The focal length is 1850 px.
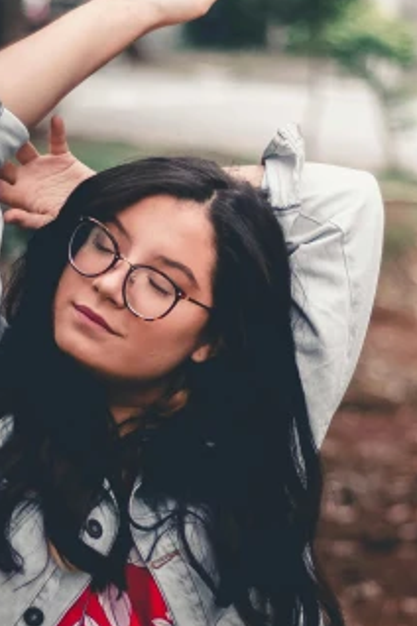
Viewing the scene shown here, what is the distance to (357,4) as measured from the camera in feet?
61.8

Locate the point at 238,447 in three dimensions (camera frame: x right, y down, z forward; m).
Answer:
(0.04, 0.18, 2.41)

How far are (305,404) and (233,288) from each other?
8.4 inches

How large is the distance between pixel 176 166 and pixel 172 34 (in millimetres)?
42582

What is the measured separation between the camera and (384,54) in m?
18.3

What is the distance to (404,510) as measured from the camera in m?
7.99

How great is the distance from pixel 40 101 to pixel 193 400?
17.3 inches

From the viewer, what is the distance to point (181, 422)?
241 cm

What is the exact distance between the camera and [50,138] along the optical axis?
259 cm

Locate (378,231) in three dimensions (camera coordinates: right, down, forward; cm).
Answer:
(23, -11, 256)

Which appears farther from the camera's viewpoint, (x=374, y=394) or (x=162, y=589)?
(x=374, y=394)

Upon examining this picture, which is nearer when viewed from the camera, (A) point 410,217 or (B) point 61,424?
(B) point 61,424

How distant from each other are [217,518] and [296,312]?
31 centimetres

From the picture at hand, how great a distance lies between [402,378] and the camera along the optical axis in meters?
10.6

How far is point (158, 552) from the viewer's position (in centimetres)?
233

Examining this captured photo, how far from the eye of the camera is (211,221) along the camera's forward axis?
2.37 m

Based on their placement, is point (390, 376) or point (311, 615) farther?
point (390, 376)

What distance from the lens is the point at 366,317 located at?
2.59m

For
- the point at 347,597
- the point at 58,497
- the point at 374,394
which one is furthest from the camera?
the point at 374,394

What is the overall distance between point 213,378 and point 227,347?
0.15ft

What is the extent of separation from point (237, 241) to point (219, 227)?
0.09 feet

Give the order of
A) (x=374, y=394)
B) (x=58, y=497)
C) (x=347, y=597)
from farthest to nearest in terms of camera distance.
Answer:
(x=374, y=394) > (x=347, y=597) > (x=58, y=497)

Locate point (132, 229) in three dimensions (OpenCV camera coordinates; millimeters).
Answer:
(-96, -106, 2353)
